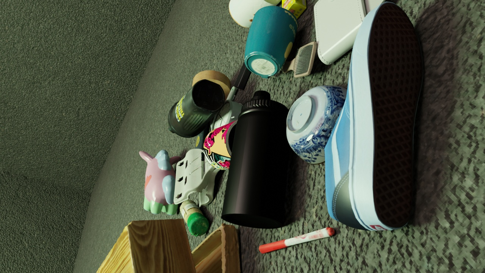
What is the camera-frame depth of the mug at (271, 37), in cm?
63.2
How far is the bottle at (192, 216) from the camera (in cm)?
73.9
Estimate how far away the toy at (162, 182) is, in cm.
94.1
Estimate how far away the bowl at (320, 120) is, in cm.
47.3
